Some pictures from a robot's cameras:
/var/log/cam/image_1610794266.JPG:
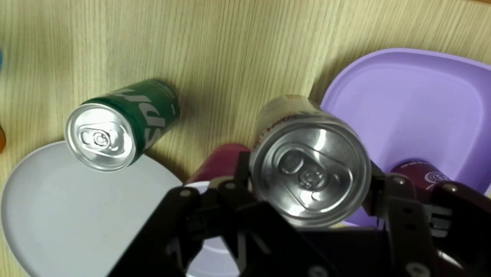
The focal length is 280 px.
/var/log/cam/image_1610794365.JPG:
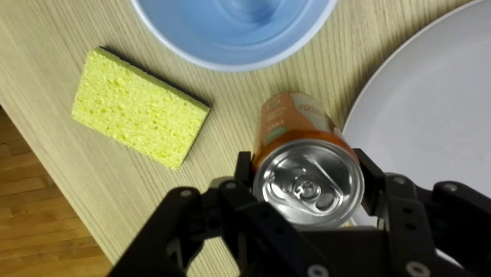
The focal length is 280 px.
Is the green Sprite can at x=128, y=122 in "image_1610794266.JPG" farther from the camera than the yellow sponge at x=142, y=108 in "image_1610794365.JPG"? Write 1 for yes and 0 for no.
0
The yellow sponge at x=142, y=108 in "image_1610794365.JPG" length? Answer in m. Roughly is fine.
0.11 metres
